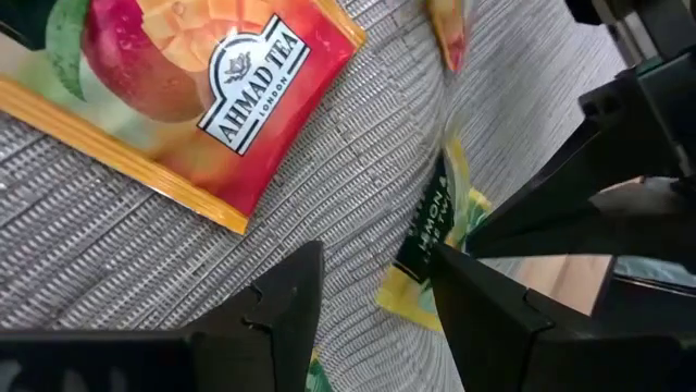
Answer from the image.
Determine the distance from the surface at (557, 49) to the red mango sachet @ (186, 81). Measure in inches. No need to be exact.
=> Roughly 7 inches
How far is the red mango sachet @ (186, 81) from where the picture was taken in inches? No need to be exact.
=> Roughly 3 inches
Let me check the distance from the surface at (654, 90) to the surface at (255, 259). Measure in inches. No need to be exact.
=> Roughly 5 inches
Along the viewing direction, how far away is the surface at (557, 49) in inches? No need to be exact.
=> Roughly 7 inches
Estimate the distance from the camera to the surface at (526, 107). Measure in inches. No need to be exact.
=> Roughly 7 inches
Depth reading at the surface at (111, 211) in inches? No need to be exact.
=> Roughly 3 inches
what is distance of the surface at (255, 259) to the camera
Measure in inches. No need to be exact.
=> Roughly 4 inches
